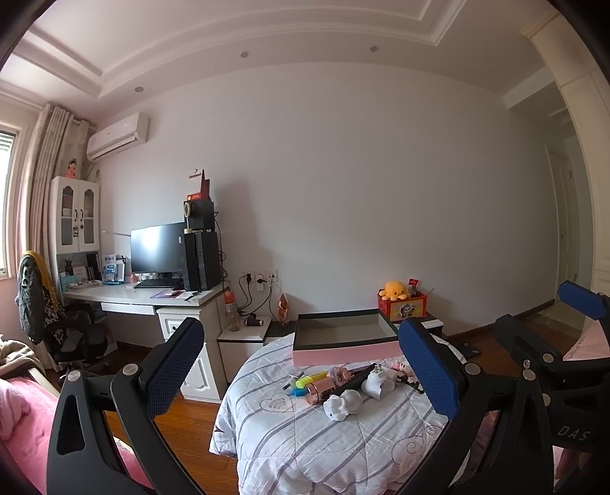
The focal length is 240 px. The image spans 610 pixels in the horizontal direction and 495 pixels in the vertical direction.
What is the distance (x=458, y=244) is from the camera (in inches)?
63.51

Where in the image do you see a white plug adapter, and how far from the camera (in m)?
(378, 381), 0.374 m

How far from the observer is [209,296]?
4.199ft

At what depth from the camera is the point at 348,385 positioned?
0.385m

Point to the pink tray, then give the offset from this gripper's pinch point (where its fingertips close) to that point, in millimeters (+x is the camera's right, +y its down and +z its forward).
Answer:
[343,343], offset (106, 187, 394)

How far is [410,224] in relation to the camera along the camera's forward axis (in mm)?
1622

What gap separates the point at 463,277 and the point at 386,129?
1375 mm

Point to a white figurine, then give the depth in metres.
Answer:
(342, 406), 0.316 metres

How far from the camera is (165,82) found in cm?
149.8

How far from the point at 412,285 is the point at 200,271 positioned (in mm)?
1484

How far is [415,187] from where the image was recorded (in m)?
1.612

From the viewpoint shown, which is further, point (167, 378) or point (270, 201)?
point (270, 201)

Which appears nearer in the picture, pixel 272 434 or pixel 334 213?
pixel 272 434

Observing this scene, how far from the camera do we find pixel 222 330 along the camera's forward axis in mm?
1417

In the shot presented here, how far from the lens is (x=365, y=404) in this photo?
0.354 m

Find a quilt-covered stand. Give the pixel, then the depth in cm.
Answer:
(305, 438), 28.1 cm

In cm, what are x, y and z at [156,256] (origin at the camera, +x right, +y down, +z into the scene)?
(-107.1, 4.1, 152.9)

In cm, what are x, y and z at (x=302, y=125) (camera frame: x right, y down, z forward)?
(2.3, -96.3, 162.1)

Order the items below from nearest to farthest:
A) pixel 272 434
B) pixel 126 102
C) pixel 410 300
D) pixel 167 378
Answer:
pixel 167 378, pixel 272 434, pixel 410 300, pixel 126 102

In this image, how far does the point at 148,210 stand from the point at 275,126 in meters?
1.266

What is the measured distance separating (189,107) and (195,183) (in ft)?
2.981
